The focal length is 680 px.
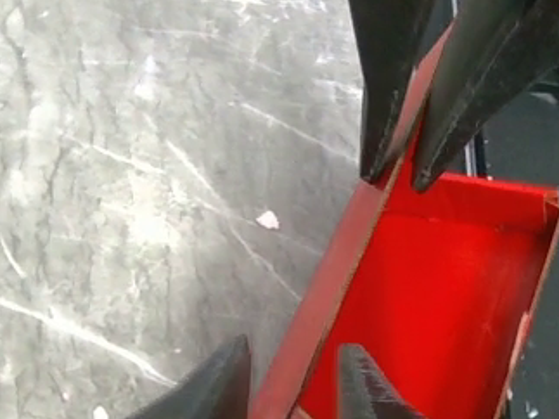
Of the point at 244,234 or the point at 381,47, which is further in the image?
the point at 244,234

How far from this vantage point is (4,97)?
0.979ft

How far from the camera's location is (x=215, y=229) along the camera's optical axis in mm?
291

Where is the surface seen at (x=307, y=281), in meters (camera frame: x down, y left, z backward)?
(0.031, -0.012, -0.288)

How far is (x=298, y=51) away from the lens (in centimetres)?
33.8

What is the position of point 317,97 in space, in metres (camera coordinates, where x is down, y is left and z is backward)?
(-0.052, -0.019, -0.328)

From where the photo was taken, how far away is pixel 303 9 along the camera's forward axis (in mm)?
349

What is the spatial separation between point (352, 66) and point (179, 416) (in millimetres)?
265

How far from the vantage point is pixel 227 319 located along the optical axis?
0.275 meters

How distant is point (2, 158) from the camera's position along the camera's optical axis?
287mm

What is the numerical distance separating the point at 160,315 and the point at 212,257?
3.3 centimetres

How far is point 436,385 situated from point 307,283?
71 mm

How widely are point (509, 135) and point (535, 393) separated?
0.424 ft

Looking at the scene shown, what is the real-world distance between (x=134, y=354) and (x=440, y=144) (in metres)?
0.155

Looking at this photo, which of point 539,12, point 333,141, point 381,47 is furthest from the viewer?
point 333,141

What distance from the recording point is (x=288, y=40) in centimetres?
33.9

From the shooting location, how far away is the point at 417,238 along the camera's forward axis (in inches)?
11.02

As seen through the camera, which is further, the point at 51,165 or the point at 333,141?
the point at 333,141

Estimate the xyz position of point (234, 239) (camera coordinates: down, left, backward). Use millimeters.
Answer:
(13, 19, -290)

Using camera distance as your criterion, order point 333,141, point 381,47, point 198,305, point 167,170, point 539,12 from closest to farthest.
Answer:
point 539,12 → point 381,47 → point 198,305 → point 167,170 → point 333,141

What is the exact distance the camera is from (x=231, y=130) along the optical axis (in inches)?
12.29

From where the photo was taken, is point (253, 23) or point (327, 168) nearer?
point (327, 168)

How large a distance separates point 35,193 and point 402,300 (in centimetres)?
15.5
